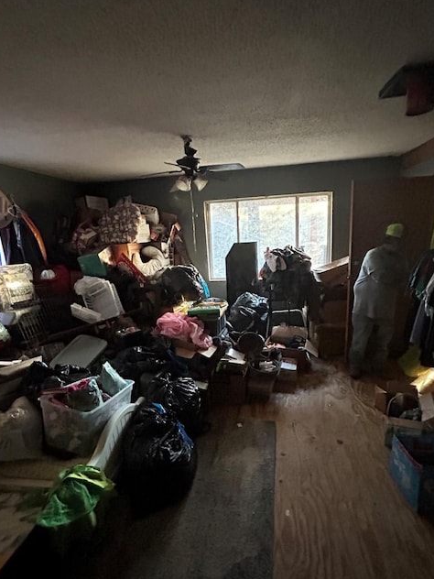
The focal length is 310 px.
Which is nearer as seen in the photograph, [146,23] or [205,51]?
[146,23]

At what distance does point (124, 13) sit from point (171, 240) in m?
3.47

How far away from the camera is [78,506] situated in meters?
1.38

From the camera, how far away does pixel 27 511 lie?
1.48 metres

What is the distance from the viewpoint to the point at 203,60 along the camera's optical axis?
156 centimetres

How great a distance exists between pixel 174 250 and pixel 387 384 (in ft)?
10.6

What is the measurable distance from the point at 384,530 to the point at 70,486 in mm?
1552

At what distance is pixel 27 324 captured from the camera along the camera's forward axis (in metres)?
3.05

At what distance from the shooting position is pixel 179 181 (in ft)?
10.0

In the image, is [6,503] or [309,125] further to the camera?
[309,125]

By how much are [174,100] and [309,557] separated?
254cm

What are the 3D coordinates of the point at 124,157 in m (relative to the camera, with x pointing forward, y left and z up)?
(3.35, 0.97, 1.35)

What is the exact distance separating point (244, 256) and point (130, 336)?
7.00 feet

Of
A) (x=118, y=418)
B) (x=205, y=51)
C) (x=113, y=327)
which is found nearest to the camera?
(x=205, y=51)

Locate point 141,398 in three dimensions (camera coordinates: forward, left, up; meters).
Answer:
(2.16, 0.54, -0.78)

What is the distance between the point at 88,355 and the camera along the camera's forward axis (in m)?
2.79

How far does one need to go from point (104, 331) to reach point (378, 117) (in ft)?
9.91

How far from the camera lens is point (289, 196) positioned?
15.1 feet

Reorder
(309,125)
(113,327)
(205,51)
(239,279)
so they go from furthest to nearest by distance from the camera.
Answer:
(239,279)
(113,327)
(309,125)
(205,51)

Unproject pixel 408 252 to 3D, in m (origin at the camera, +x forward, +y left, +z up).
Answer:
(3.39, -2.00, 0.37)

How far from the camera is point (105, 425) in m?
1.80

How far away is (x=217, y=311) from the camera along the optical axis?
306cm

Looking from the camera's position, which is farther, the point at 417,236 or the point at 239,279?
the point at 239,279
